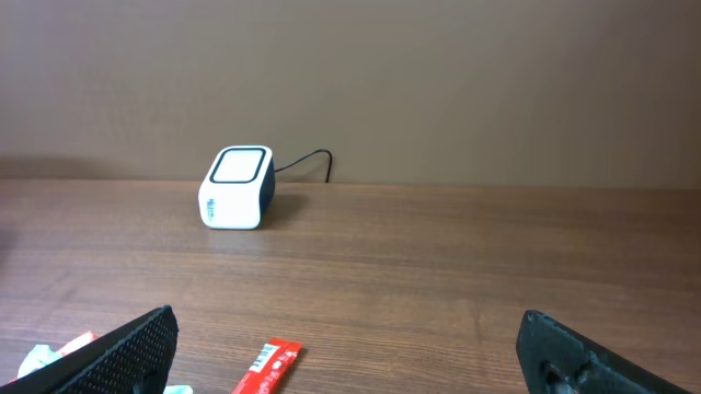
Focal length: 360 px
Sideways and up-down adjustment to point the claw at the red packet at (276, 357)?
6.1 cm to the left; 17.7 cm down.

How far is the white barcode scanner at (237, 189) laterally from where the fingertips are?
15.5 cm to the left.

Compute the distance along the gripper's forward axis from the finger tips to the white barcode scanner at (237, 189).
37.8 cm.

How far forward until the jaws are level with the red packet at (276, 357)?
14.4 cm.

